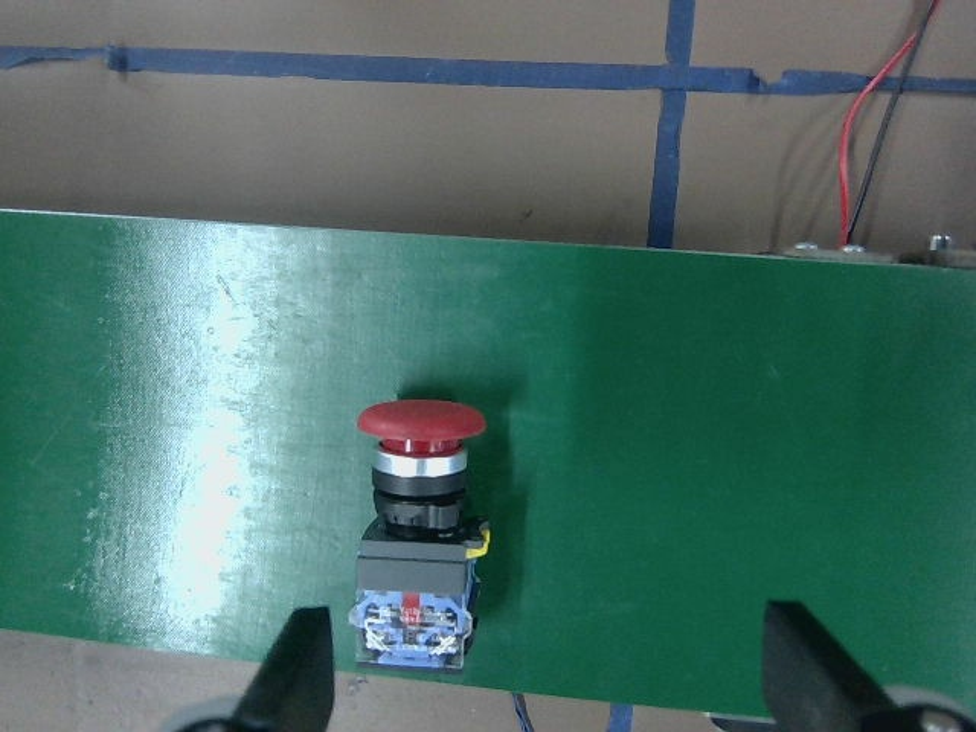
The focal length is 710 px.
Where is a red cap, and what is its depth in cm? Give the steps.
Position in the image: (407, 426)
Endpoints: (359, 427), (485, 427)
Size in pixels = 485 − 359 = 126 px
Physical size ≈ 3.9 cm
Depth = focal length × physical size / size in pixels = 710 × 3.9 / 126 = 22.0 cm
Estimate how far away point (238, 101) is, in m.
0.303
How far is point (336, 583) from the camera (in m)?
0.244
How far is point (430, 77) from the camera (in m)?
0.295
